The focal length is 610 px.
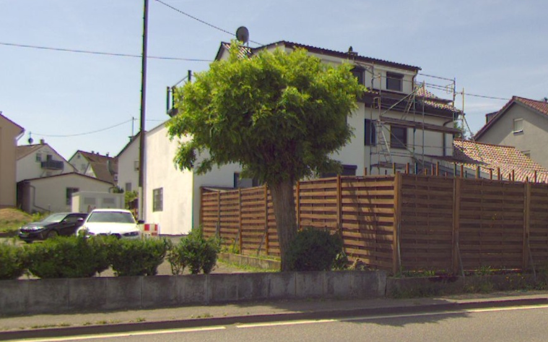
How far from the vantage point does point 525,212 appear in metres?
12.3

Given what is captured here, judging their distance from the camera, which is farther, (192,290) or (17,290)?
(192,290)

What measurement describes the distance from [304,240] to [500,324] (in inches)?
146

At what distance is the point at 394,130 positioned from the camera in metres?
30.8

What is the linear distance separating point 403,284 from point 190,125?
15.1 ft

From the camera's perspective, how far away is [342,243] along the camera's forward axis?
12.4 metres

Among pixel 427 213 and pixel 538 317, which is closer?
pixel 538 317

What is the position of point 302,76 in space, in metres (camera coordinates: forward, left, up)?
(10.34, -0.50, 1.51)

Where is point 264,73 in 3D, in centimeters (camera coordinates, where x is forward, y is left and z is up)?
(1019, 12, 151)

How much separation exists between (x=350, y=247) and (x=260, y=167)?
8.49ft

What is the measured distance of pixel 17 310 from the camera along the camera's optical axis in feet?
28.6

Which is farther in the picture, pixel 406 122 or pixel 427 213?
pixel 406 122

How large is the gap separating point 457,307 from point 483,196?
326 centimetres

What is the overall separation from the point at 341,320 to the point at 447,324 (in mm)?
1456

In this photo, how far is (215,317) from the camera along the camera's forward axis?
8395mm

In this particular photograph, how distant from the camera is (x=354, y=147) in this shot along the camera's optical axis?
2708 cm

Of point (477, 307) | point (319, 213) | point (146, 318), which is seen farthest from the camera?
point (319, 213)

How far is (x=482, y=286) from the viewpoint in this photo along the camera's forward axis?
36.6 ft

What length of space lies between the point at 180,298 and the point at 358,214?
4041mm

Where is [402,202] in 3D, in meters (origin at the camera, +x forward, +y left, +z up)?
(11.08, -2.38, -0.55)

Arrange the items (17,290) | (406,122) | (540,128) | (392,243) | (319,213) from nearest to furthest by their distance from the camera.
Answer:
(17,290) < (392,243) < (319,213) < (406,122) < (540,128)

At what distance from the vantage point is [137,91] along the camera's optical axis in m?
27.7

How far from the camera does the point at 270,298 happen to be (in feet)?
31.5
